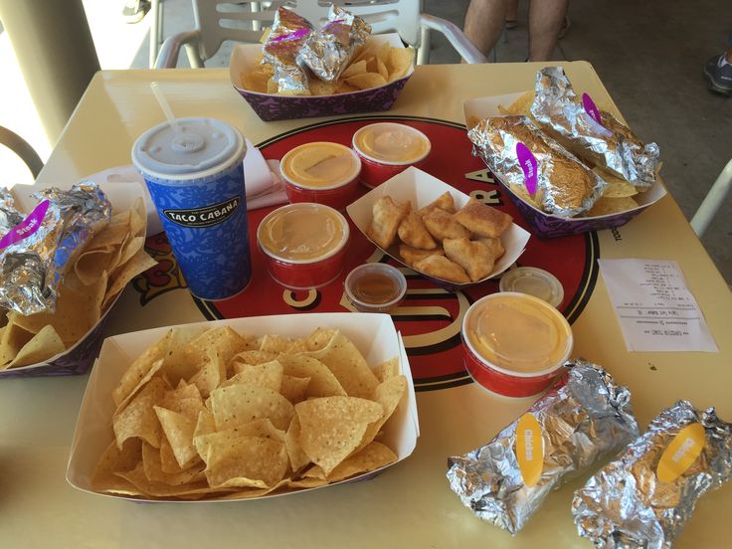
- The blue drink cup at <200, 200> is how far from the aluminum foil wrapper at <565, 442>? I need it in centimeters. Just the number.
= 30.8
- From this vantage point, how far off is the basket of tortilla chips at <246, 409>? I need it in centimeters. Just the number.
= 52.8
- What is the distance between the camera and the blue drink cup at <200, 200>? I need it in centimeters. Just the number.
= 57.8
- How wide is the paper food boat at <131, 345>, so I know how far to open the claw? I need it in centimeters. Just the number.
= 12.9
